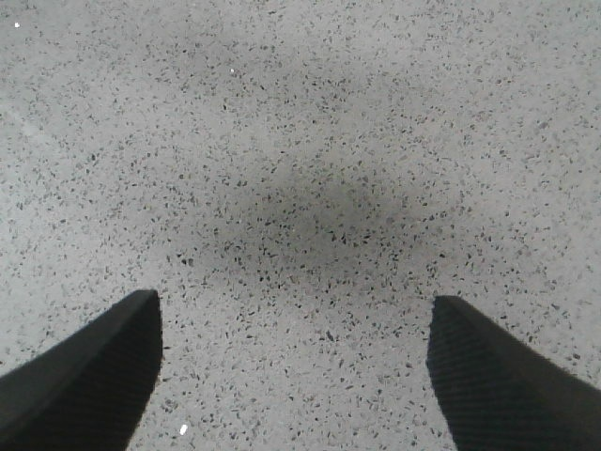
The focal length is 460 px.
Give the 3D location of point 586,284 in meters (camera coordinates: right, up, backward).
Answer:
(0.146, -0.035, -0.236)

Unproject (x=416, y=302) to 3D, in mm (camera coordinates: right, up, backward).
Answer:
(61, -45, -236)

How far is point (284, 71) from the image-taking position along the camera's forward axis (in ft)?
0.91

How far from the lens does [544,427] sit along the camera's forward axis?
0.07 meters

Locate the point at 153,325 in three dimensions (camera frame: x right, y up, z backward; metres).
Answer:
(-0.034, -0.026, -0.110)

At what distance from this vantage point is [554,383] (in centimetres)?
7.6

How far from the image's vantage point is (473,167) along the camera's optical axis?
10.08 inches

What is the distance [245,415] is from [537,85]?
240 millimetres

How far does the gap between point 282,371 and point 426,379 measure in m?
0.07

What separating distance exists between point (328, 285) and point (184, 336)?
0.08m

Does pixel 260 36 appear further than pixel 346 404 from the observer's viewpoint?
Yes

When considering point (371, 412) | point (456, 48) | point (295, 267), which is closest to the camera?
point (371, 412)

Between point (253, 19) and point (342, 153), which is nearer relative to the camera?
point (342, 153)

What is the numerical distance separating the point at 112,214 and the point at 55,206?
0.105 feet

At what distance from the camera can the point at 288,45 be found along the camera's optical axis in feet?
0.93

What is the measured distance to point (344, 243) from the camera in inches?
9.71

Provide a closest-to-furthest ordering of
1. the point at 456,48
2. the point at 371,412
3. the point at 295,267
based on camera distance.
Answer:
the point at 371,412 → the point at 295,267 → the point at 456,48

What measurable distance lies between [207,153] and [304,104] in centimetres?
6.4

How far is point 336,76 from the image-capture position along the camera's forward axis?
275 mm

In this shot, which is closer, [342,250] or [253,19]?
[342,250]

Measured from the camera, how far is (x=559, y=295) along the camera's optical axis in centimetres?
23.5

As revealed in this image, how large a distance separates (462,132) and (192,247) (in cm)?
16.3

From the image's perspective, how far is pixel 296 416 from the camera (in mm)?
223
